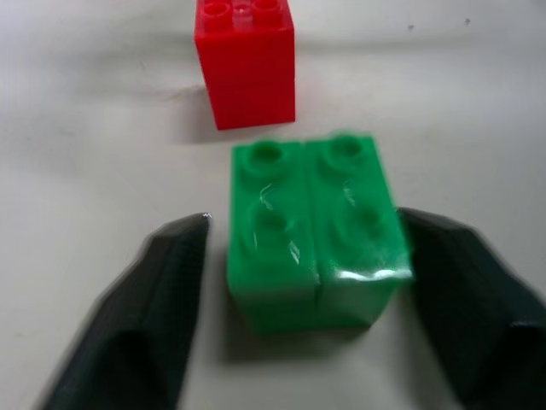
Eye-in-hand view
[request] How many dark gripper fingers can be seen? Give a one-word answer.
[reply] Two
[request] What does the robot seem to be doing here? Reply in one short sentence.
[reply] It seems to be picking up or placing toy building blocks with its gripper.
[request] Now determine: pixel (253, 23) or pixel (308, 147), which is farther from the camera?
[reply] pixel (253, 23)
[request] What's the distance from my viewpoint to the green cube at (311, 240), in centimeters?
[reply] 6.9
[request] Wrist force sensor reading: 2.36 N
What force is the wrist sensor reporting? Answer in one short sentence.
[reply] The wrist sensor is reporting a force of 2.36 N.
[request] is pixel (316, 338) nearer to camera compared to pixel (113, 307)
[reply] Nope
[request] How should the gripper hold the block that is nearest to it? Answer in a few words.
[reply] Grip gently by opposite sides.
